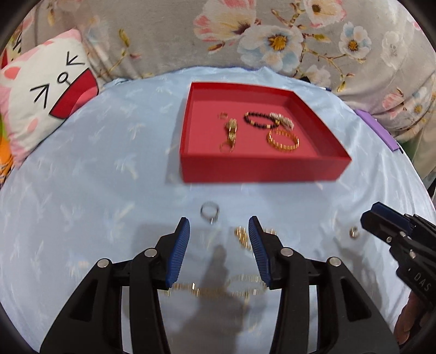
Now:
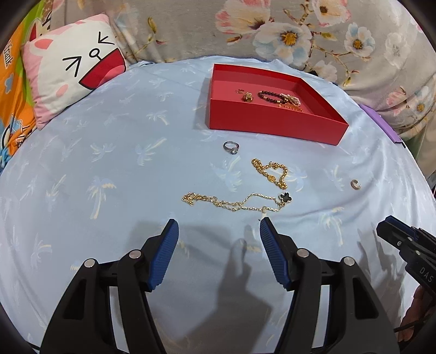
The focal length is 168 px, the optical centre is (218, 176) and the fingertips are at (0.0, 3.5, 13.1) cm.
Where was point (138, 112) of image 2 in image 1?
[106, 157]
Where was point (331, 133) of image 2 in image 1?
[331, 172]
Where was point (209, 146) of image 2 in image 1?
[183, 213]
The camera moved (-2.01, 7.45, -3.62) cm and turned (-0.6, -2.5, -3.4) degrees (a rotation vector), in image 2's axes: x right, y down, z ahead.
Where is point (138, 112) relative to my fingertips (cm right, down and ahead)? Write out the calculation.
Same point in image 1: (106, 157)
Lens distortion: too large to triangulate
Depth ≈ 26.5 cm
Right of the camera ≈ -14.5 cm
Down from the camera ≈ -11.6 cm
From the fingertips = (right, down, depth) − fingertips = (-14.5, -11.6, 26.5) − (0.0, 3.5, 13.1) = (-14.5, -15.1, 13.4) cm
Is that point where the fingertips would close? no
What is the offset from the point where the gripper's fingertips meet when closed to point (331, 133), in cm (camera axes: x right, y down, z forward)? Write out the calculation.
Same point in image 1: (331, 172)
Lens distortion: too large to triangulate
Depth ≈ 23.4 cm
Right of the camera ≈ 19.5 cm
Down from the camera ≈ -7.4 cm
From the fingertips = (right, down, depth) − fingertips = (19.5, -7.4, 23.4) − (0.0, 3.5, 13.1) = (19.5, -10.9, 10.3) cm
Is that point where the fingertips would close? no
